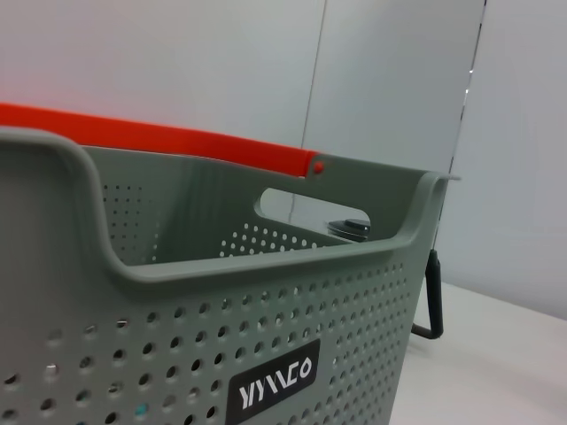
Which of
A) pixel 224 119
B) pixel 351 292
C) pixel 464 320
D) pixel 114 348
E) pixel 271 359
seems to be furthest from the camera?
pixel 464 320

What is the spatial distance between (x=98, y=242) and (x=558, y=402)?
1.644 ft

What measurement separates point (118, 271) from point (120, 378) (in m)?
0.038

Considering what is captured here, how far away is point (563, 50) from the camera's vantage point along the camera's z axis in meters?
0.843

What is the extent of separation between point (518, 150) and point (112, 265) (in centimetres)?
86.3

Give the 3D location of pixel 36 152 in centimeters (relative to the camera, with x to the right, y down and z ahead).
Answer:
(-5.5, -1.4, 12.4)

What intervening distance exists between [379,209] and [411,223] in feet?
0.329

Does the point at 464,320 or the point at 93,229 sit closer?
the point at 93,229

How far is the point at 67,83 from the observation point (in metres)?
0.408

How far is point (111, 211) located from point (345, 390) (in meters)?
0.249

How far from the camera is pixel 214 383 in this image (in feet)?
0.638

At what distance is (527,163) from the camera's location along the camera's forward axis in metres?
0.874

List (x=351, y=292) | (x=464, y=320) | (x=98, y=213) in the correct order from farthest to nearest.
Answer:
(x=464, y=320) > (x=351, y=292) > (x=98, y=213)

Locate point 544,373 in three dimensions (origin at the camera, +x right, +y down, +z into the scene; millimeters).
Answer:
(279, 165, 570)

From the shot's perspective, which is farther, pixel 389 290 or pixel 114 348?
pixel 389 290

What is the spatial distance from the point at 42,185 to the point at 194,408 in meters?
0.100

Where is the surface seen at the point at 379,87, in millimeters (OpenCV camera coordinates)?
(137, -174, 728)

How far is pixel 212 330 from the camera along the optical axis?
7.39 inches

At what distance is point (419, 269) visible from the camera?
0.332 metres

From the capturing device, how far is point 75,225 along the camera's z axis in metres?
0.137

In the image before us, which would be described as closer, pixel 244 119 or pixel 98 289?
pixel 98 289

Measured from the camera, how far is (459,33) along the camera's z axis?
86.8 centimetres

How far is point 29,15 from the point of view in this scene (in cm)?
37.8
